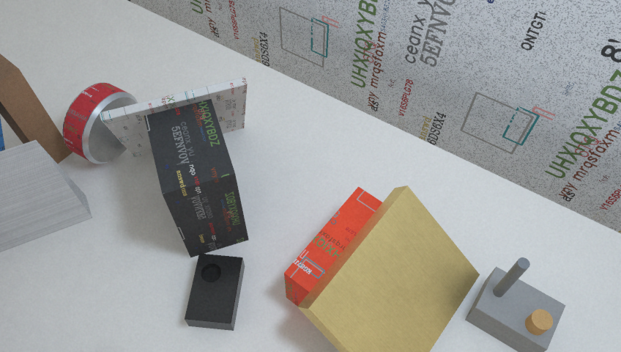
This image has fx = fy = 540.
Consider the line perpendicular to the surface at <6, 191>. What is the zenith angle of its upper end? 90°.
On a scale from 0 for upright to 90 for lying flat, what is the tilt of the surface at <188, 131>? 90°.
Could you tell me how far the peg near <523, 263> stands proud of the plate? 7 cm.
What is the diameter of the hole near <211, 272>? 2 cm.
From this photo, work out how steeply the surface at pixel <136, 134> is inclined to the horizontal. 67°.
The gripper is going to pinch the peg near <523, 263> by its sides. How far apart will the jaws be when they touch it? 1 cm.
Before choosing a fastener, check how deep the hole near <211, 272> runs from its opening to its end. 1 cm.
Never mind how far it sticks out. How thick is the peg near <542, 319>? 2 cm.
